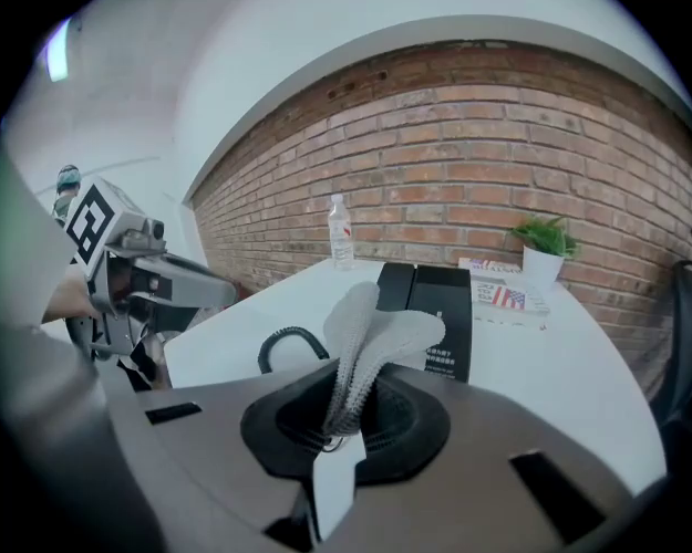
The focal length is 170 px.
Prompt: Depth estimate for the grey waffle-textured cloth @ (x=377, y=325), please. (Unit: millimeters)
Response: 104 millimeters.

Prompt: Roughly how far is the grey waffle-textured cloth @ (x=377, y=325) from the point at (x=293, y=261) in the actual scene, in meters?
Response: 0.800 meters.

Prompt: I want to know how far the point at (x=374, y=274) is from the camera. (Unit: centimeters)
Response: 47.6 centimeters.

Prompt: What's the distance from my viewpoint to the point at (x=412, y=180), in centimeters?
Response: 42.8 centimeters.

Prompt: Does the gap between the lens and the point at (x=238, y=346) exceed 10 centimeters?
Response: Yes.

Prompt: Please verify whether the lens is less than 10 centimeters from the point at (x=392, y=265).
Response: No.

